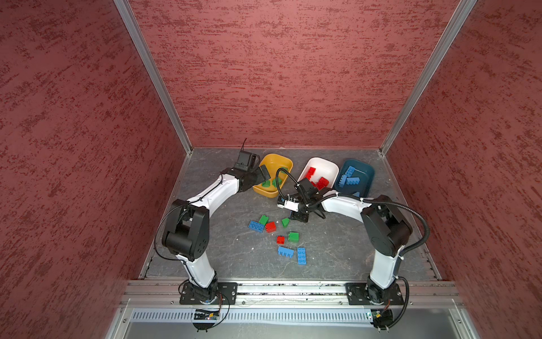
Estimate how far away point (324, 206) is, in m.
0.679
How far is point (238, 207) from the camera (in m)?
0.992
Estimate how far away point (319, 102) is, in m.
1.016
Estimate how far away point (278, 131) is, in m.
1.172
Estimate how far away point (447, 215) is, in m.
0.809
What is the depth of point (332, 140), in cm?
122.1
